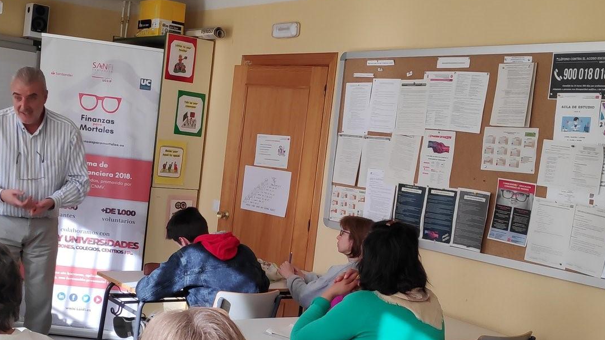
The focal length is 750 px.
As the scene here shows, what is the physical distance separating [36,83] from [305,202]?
2.05 metres

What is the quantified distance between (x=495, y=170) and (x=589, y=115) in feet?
1.89

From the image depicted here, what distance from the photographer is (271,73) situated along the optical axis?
5691 millimetres

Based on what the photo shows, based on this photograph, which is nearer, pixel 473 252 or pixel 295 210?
pixel 473 252

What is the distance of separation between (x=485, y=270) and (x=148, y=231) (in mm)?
2884

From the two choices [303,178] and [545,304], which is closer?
[545,304]

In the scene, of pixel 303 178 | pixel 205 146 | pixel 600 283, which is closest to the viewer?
pixel 600 283

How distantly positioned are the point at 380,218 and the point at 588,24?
162 cm

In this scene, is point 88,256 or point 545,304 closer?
point 545,304

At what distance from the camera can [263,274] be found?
13.2 feet

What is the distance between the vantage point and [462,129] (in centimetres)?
438

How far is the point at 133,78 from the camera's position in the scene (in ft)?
18.6

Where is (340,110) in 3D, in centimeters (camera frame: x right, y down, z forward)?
(25, -40, 512)

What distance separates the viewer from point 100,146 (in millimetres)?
5578

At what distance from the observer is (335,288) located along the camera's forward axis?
10.6 ft

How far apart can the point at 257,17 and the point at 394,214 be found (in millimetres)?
2116

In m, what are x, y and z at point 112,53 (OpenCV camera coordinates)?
(-1.43, -0.88, 5.57)

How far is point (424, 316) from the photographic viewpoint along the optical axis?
116 inches

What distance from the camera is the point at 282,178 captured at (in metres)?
5.53

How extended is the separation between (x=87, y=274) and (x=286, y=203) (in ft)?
5.24

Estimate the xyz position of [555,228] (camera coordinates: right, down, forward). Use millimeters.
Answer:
(1268, 300, 3906)

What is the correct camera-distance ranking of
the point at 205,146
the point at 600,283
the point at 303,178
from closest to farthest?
the point at 600,283, the point at 303,178, the point at 205,146

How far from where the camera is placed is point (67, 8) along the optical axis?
21.9ft
